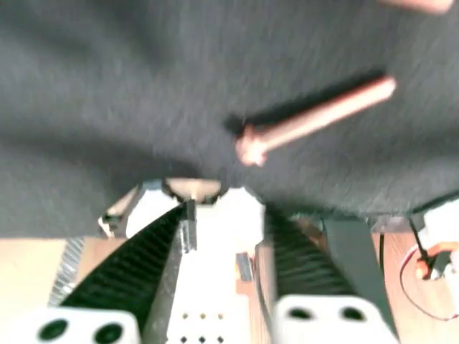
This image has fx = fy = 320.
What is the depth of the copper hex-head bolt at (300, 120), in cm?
14.4
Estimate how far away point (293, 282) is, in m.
0.087
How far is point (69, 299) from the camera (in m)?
0.081
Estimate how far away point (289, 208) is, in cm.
24.7
